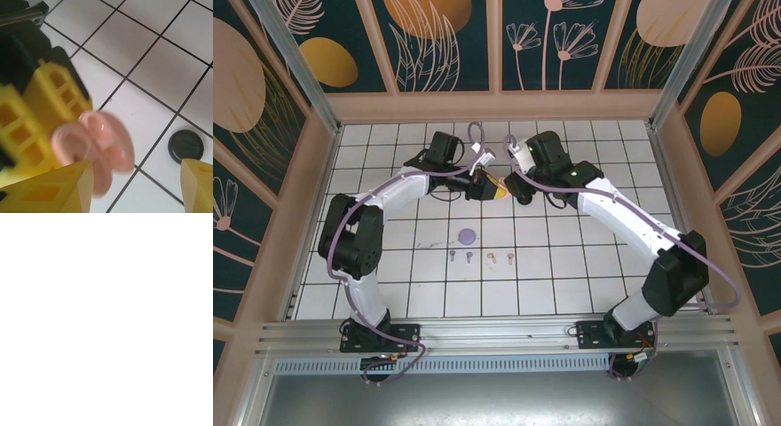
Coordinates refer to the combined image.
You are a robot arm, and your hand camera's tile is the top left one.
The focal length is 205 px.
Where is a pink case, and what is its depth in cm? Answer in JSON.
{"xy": [98, 142], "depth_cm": 12.4}
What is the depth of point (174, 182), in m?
0.28
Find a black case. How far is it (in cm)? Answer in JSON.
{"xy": [185, 146], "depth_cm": 28.0}
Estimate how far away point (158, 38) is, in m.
0.36
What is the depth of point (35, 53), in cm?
11.1
